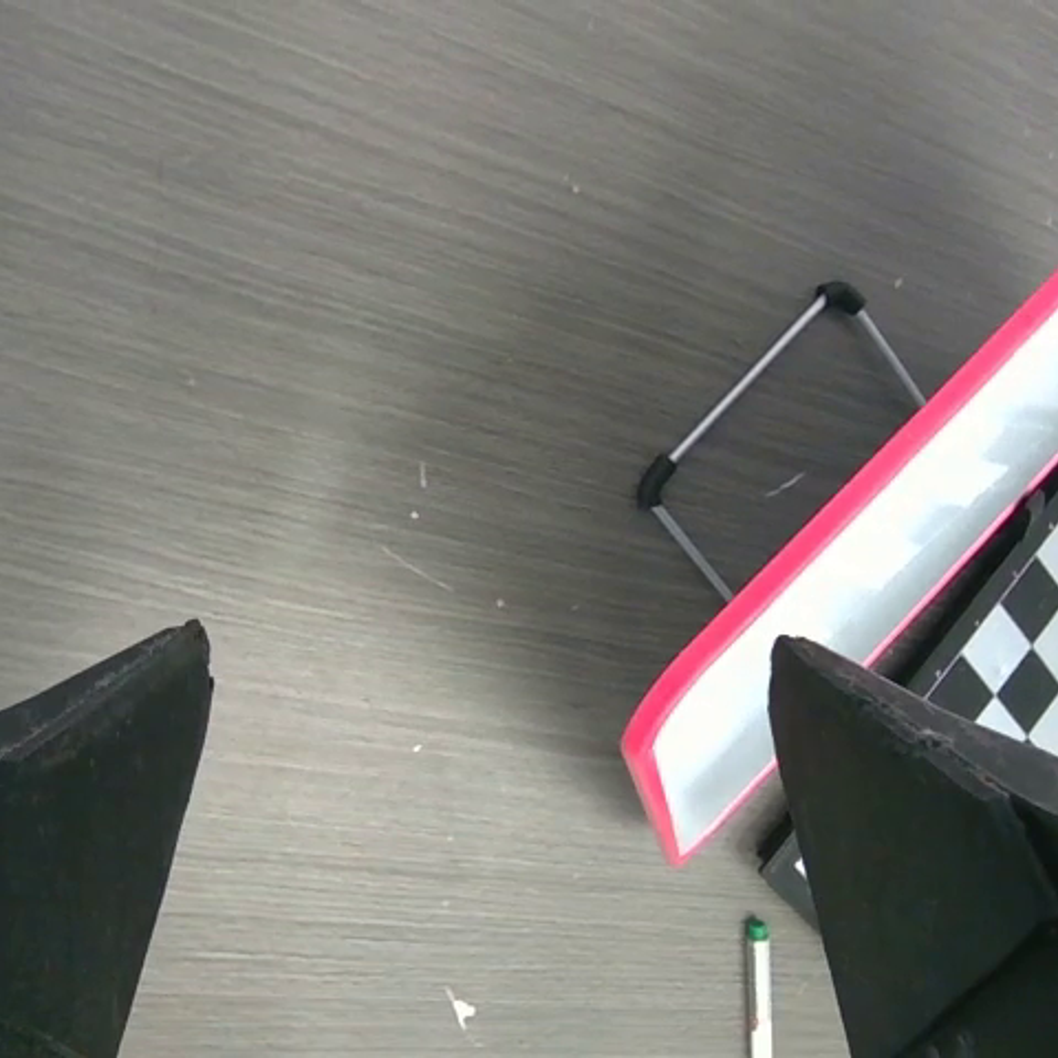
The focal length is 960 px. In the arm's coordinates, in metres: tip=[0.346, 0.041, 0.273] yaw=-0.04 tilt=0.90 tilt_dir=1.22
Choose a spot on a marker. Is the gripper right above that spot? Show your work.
Marker: at (759, 926)
Where the gripper would land: (270, 560)
Error right in the picture: about 0.245 m
Error up in the picture: about -0.193 m
Picture right, in the arm's axes = (cos(yaw), sin(yaw)) = (cos(-0.04), sin(-0.04)) = (0.999, -0.040)
Picture up, in the arm's axes = (-sin(yaw), cos(yaw)) = (0.040, 0.999)
Move = error right * picture right + error up * picture up = 0.245 * (0.999, -0.040) + (-0.193) * (0.040, 0.999) = (0.237, -0.203) m
Goal = tip + move = (0.346, 0.041) + (0.237, -0.203) = (0.583, -0.162) m
Length of the move = sqrt(0.237^2 + (-0.203)^2) = 0.312 m
Lined up (within 0.02 m)? 0.312 >= 0.02, so no
